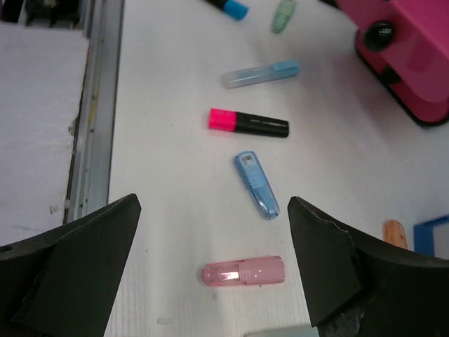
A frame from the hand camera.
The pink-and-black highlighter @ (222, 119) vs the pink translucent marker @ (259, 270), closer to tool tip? The pink translucent marker.
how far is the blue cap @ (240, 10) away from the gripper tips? 39.9 centimetres.
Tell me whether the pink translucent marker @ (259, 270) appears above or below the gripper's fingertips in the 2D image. Below.
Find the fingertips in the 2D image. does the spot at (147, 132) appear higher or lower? Higher.
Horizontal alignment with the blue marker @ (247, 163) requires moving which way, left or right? Right.
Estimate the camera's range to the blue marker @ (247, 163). 32.4 centimetres.
